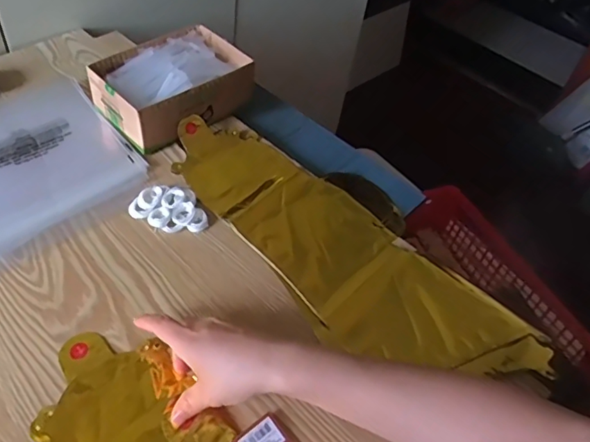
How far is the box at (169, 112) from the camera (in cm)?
67.1
